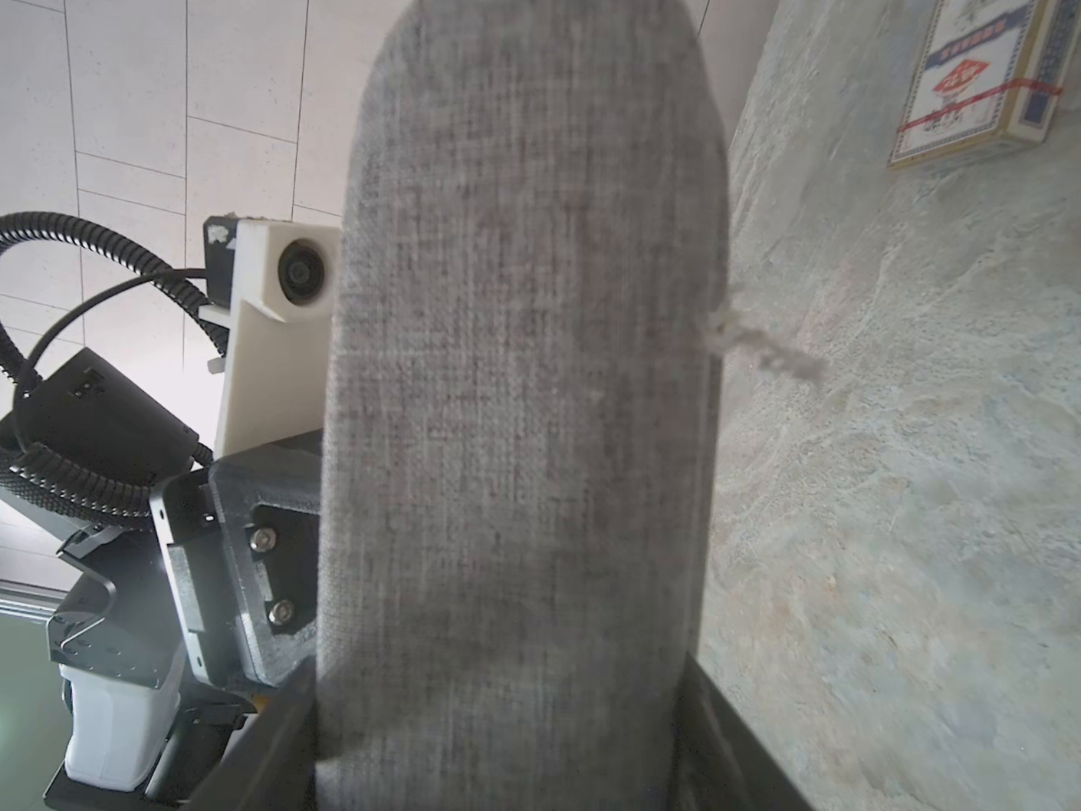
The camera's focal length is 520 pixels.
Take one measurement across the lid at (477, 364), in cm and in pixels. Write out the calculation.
Real span ≈ 5.4 cm
Edge pixels: (331, 354), (719, 382)
Apparent span = sqrt((719 - 331)^2 + (382 - 354)^2) = 389 px
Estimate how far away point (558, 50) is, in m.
0.062
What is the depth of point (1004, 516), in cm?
20.4
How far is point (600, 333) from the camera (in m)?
0.064
